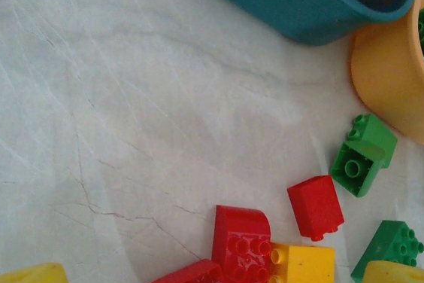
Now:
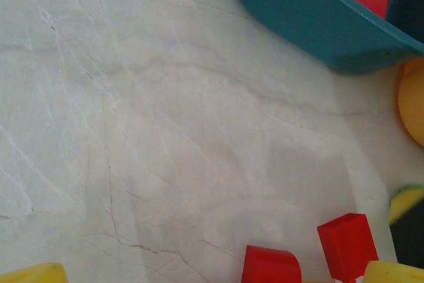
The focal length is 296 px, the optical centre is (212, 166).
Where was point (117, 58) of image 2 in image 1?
[79, 25]
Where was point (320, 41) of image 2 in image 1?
[279, 10]
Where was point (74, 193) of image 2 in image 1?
[40, 162]
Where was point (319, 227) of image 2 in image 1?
[288, 189]
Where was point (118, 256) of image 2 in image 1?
[91, 224]
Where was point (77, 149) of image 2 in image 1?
[41, 117]
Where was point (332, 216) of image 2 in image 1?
[298, 179]
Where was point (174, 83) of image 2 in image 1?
[138, 52]
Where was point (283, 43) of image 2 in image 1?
[243, 15]
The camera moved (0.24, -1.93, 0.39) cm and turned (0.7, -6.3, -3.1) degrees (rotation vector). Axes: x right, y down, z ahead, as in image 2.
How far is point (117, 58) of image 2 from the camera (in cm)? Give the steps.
Same point in image 1: (79, 25)
Lens distortion: small
Without the rotation = (79, 25) rotated by (-0.7, 6.3, 3.1) degrees = (124, 29)
Parallax in y = 29 - 58 = -29 px
Pixels from centre = 29 - 166 = -137 px
Depth = (focal length * move down - pixels from centre * move ahead) / parallax = (296 * (-1.93) - (-137) * 0.39) / (-29) = (-571.28 - (-53.43)) / (-29) = -517.85 / (-29) = 17.9 cm
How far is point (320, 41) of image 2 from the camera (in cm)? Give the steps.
Same point in image 1: (279, 10)
Lens distortion: small
Without the rotation = (279, 10) rotated by (-0.7, 6.3, 3.1) degrees = (322, 14)
Parallax in y = 14 - 41 = -27 px
Pixels from centre = 14 - 166 = -152 px
Depth = (focal length * move down - pixels from centre * move ahead) / parallax = (296 * (-1.93) - (-152) * 0.39) / (-27) = (-571.28 - (-59.28)) / (-27) = -512 / (-27) = 19.0 cm
